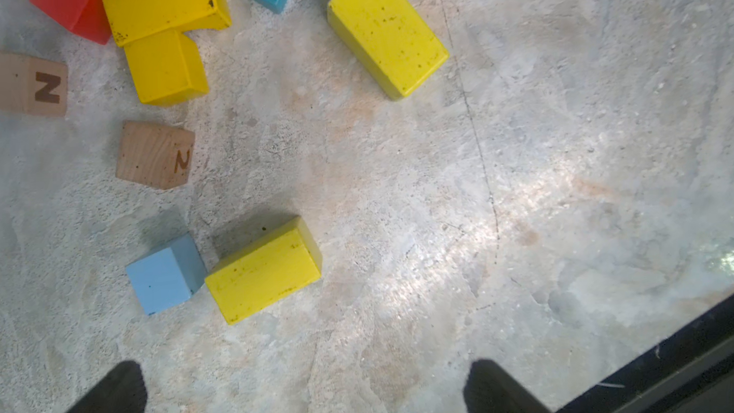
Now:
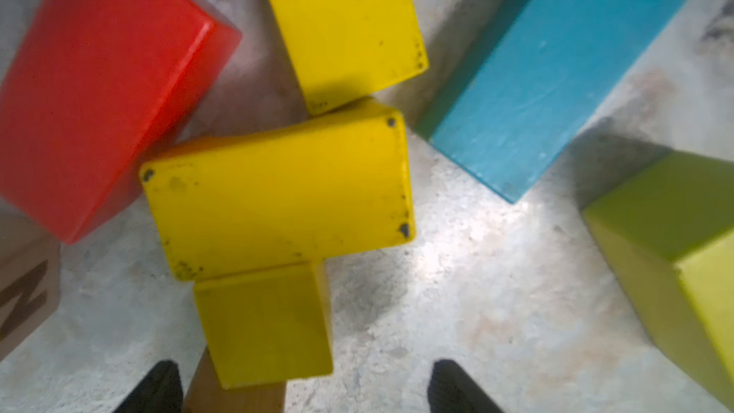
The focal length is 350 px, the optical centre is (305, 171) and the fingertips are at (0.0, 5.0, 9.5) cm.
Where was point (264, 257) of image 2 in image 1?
[153, 26]
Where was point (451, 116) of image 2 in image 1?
out of view
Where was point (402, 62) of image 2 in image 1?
out of view
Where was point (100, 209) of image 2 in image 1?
[86, 15]
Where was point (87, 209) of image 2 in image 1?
[80, 11]
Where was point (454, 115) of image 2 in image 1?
out of view
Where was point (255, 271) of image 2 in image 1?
[150, 35]
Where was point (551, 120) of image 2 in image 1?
out of view
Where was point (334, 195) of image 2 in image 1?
out of view
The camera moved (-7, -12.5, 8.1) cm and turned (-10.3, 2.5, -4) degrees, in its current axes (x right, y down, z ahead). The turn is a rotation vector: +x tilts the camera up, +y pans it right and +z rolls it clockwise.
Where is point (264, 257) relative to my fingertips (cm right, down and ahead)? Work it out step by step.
Same point in image 1: (153, 26)
Lens distortion: small, but non-square pixels can throw off triangulation
Depth ≈ 8.1 cm
Right of the camera = (x - centre x) · depth / focal length = (264 - 305) · 8.1 / 350 = -0.9 cm
Down from the camera = (y - centre y) · depth / focal length = (257 - 171) · 8.1 / 350 = 2.0 cm
Offset = (right, down, depth) - fingertips = (-0.9, 2.0, 8.1) - (0.0, 5.0, 9.5) = (-0.9, -3.0, -1.4) cm
Is that point where the fingertips would close? no
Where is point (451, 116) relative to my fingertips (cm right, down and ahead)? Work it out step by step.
Same point in image 1: out of view, so can't triangulate
Depth ≈ 8.3 cm
Right of the camera = (x - centre x) · depth / focal length = (451 - 305) · 8.3 / 350 = 3.5 cm
Down from the camera = (y - centre y) · depth / focal length = (116 - 171) · 8.3 / 350 = -1.3 cm
Offset = (right, down, depth) - fingertips = (3.5, -1.3, 8.3) - (0.0, 5.0, 9.5) = (3.5, -6.3, -1.2) cm
Is that point where the fingertips would close? no
